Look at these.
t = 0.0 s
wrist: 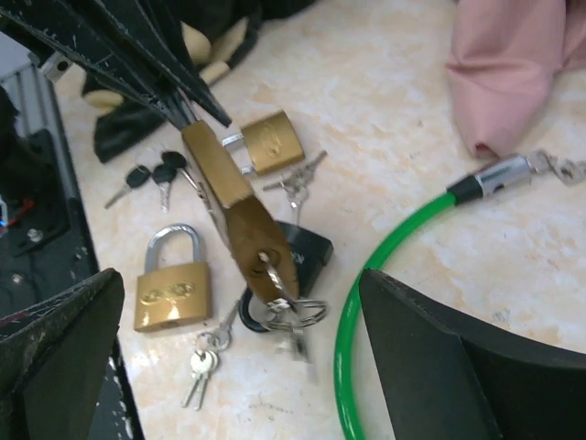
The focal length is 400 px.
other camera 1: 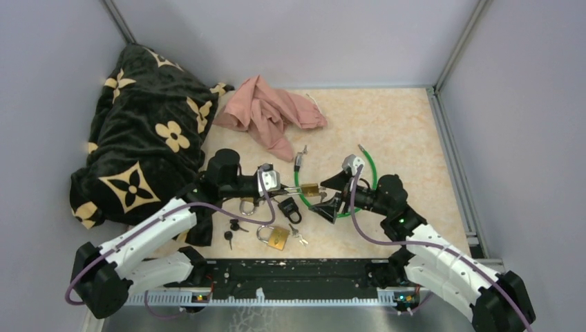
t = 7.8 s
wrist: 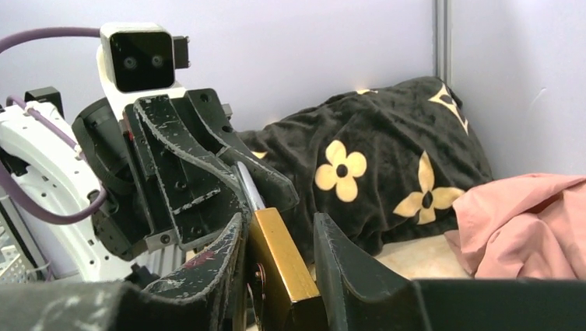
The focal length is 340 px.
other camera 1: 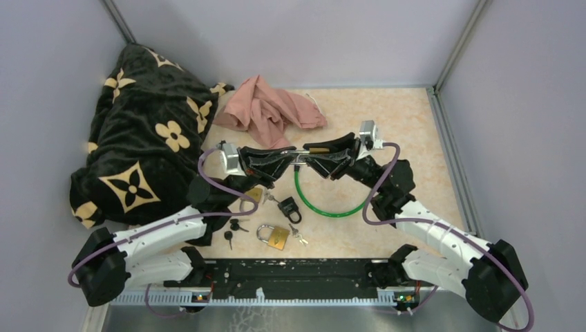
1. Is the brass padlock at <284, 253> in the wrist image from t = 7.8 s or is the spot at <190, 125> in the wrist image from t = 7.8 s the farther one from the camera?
Ranking the brass padlock at <284, 253> in the wrist image from t = 7.8 s and the spot at <190, 125> in the wrist image from t = 7.8 s by depth, the farther comes out as the spot at <190, 125> in the wrist image from t = 7.8 s.
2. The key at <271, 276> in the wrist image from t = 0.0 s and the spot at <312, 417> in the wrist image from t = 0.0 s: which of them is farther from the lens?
Comparing how far the key at <271, 276> in the wrist image from t = 0.0 s and the spot at <312, 417> in the wrist image from t = 0.0 s are from the camera, the farther is the spot at <312, 417> in the wrist image from t = 0.0 s.
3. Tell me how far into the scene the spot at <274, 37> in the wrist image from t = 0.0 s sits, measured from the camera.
Seen from the camera, the spot at <274, 37> in the wrist image from t = 0.0 s lies at a depth of 20.2 inches.
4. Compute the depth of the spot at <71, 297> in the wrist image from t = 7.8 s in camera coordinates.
From the lens, the spot at <71, 297> in the wrist image from t = 7.8 s is about 1.3 inches away.
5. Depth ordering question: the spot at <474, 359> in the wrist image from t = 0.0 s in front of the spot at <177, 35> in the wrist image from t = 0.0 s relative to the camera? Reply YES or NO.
YES
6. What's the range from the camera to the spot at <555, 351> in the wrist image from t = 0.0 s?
From the lens, the spot at <555, 351> in the wrist image from t = 0.0 s is about 3.1 inches away.
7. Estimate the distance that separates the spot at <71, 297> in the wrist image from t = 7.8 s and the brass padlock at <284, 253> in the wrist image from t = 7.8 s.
The real-world distance between the spot at <71, 297> in the wrist image from t = 7.8 s and the brass padlock at <284, 253> in the wrist image from t = 7.8 s is approximately 2.9 inches.
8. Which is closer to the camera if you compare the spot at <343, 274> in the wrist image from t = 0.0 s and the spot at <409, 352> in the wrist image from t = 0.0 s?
Measured from the camera, the closer of the spot at <343, 274> in the wrist image from t = 0.0 s and the spot at <409, 352> in the wrist image from t = 0.0 s is the spot at <409, 352> in the wrist image from t = 0.0 s.
